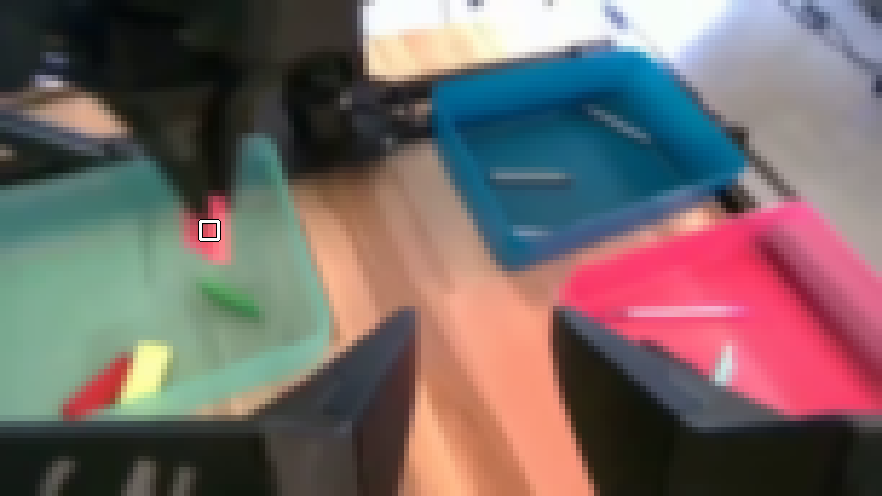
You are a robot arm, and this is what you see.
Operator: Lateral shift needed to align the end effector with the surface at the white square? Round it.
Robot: left 0.13 meters
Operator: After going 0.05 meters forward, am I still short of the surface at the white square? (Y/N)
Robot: Y
